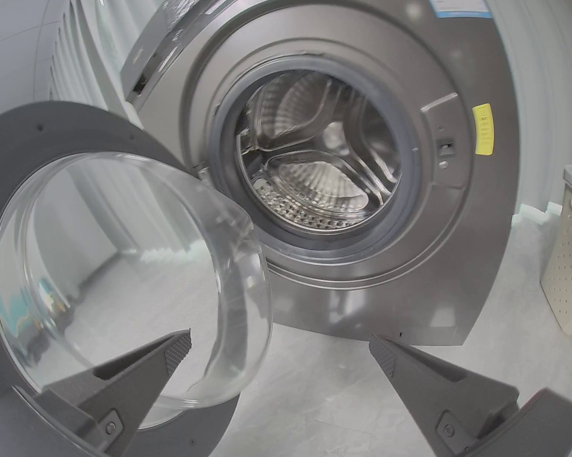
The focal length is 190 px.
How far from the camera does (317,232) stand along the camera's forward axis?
386 mm

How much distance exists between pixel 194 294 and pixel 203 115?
3.123 ft

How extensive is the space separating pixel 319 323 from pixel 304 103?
57.7 centimetres

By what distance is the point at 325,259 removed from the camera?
0.312 m

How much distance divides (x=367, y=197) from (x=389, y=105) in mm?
391

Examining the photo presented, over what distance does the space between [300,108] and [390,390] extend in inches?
28.88

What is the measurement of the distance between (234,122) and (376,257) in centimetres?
30.8

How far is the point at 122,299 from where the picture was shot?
1209 mm

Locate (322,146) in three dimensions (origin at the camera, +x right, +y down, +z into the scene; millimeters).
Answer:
(100, -226, 506)

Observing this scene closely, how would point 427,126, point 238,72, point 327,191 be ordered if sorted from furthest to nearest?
point 327,191 > point 238,72 > point 427,126

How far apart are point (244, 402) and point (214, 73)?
28.41 inches

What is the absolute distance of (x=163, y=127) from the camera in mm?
311

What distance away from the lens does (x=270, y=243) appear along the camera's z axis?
359 millimetres

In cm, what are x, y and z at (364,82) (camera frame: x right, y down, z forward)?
(8.5, -15.8, 17.2)

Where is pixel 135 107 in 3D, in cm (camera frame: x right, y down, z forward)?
(-31.7, -26.8, 30.6)

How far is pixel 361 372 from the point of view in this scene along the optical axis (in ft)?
1.257

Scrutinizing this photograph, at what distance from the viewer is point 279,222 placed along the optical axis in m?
0.400

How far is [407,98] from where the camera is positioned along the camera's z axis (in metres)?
0.165

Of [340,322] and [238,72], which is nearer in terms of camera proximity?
[238,72]

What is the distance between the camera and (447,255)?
0.227m

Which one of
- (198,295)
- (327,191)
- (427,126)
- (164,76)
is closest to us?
(427,126)

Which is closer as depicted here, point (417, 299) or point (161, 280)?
point (417, 299)

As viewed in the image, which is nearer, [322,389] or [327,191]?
[322,389]
